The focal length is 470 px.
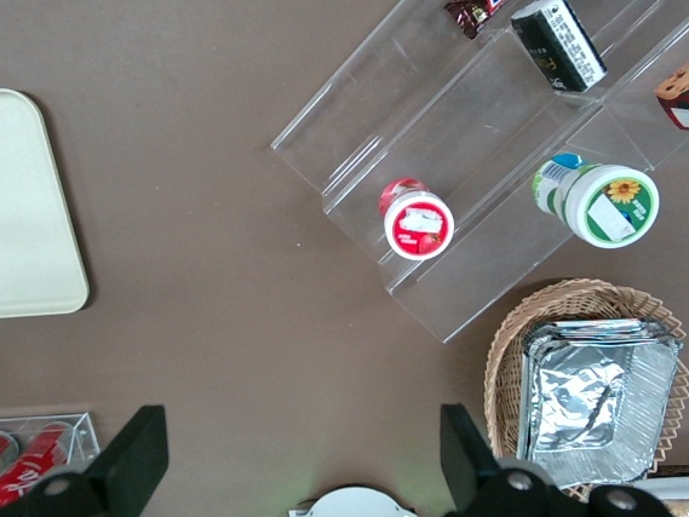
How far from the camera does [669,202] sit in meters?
0.547

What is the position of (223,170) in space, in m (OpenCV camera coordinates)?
(-0.138, -0.101, 0.525)

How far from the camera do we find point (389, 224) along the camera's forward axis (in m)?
0.374

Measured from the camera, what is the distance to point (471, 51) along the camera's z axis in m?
0.486

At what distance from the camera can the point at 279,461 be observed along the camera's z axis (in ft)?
2.197

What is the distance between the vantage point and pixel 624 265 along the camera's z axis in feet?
1.883

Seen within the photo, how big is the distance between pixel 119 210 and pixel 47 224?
3.47 inches

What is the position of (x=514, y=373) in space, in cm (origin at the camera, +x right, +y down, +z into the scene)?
(20.4, 13.9, 56.9)

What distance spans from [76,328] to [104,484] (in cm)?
56.6

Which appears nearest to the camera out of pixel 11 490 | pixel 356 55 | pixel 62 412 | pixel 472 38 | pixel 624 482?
pixel 472 38

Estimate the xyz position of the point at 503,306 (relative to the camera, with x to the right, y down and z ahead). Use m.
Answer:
(0.199, 0.061, 0.591)

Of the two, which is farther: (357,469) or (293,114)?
(357,469)

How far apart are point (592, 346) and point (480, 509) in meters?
0.505

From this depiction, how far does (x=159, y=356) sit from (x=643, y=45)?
61.6 cm

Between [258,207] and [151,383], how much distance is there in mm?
287

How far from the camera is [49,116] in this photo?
1.640ft

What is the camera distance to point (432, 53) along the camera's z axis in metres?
0.487

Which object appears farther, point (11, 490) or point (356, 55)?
point (11, 490)

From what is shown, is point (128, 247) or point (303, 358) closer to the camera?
point (128, 247)

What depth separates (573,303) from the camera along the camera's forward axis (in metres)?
0.548

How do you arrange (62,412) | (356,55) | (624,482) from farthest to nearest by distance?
(62,412) > (624,482) > (356,55)

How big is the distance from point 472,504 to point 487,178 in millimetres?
368

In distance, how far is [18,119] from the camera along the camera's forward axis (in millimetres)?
497
